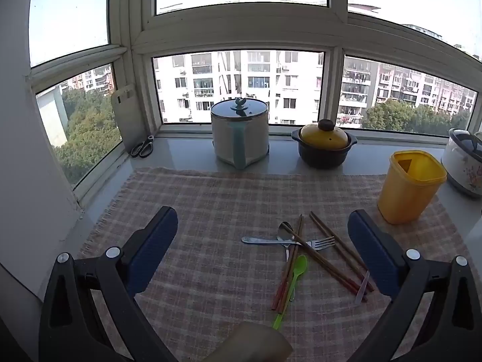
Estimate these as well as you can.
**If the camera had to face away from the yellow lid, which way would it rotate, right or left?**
left

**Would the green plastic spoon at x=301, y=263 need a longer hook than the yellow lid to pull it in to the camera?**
no

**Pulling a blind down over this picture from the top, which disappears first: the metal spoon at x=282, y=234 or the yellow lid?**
the yellow lid

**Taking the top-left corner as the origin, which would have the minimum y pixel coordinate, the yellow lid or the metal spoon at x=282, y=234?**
the yellow lid

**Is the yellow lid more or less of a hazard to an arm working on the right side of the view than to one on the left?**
more

